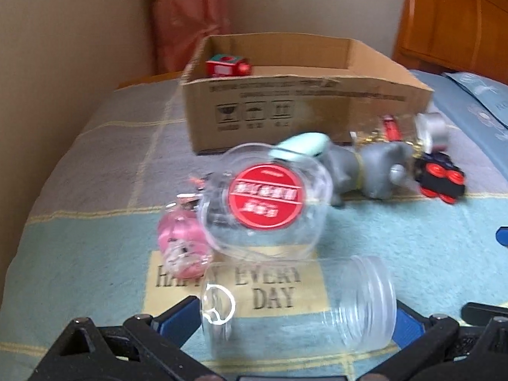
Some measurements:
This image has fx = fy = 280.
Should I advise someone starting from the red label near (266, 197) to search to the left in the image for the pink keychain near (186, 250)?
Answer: yes
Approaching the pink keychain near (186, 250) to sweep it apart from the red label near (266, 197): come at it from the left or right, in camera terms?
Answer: right
